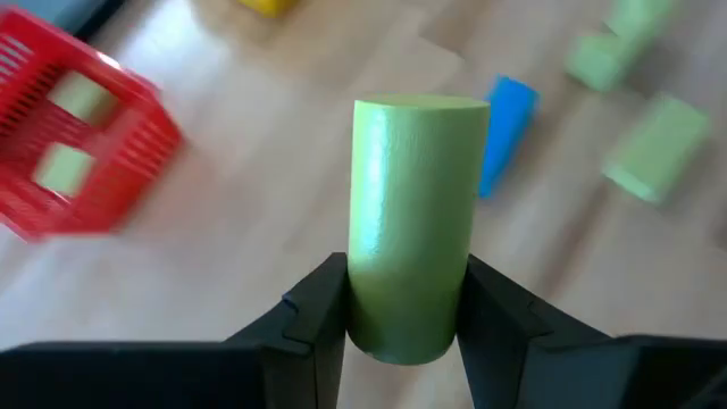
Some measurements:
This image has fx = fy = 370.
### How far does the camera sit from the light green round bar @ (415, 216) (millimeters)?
roughly 77 millimetres

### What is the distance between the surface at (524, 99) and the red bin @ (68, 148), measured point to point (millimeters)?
roughly 304 millimetres

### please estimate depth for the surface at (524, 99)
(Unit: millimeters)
roughly 235 millimetres

